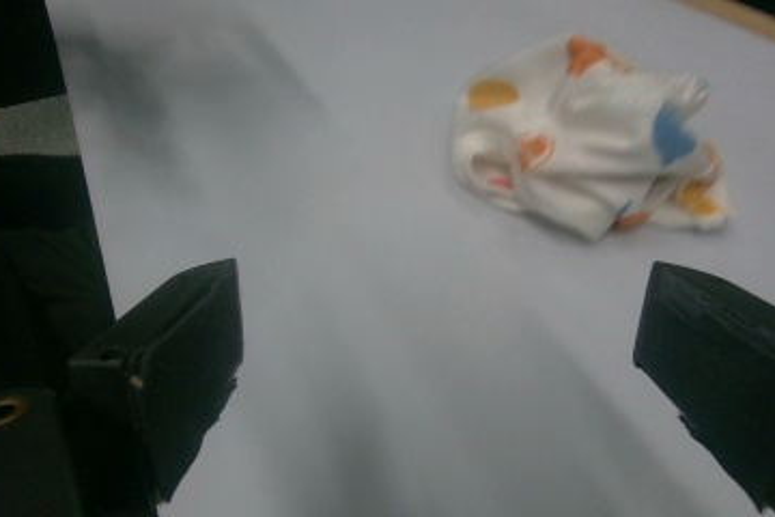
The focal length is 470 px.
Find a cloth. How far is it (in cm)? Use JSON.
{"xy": [578, 151], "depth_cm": 20.9}
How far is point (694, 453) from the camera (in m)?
0.168
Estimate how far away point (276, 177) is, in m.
0.266
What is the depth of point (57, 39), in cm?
37.7
